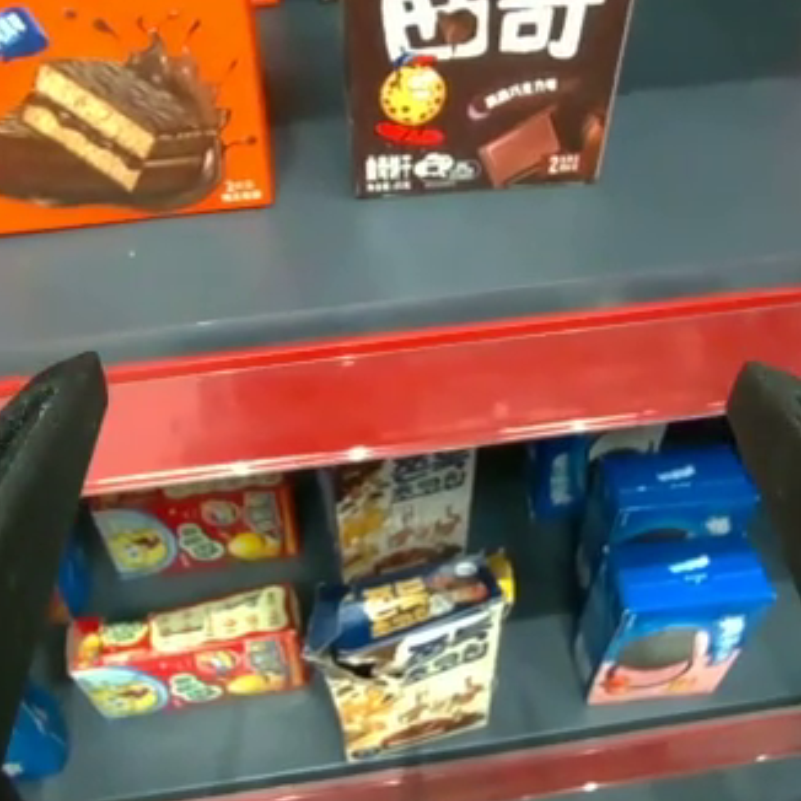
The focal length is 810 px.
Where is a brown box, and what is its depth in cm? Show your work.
Position in the image: (490, 77)
Edges: (347, 88), (615, 88)
Size in pixels = 615 - 347 = 268 px
Physical size ≈ 8.9 cm
Distance from the camera = focal length * physical size / size in pixels = 810 * 8.9 / 268 = 26.9 cm
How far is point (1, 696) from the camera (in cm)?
8.7
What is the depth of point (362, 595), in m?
0.47
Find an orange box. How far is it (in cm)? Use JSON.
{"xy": [11, 101], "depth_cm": 24.5}
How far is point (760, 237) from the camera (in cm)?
26.6
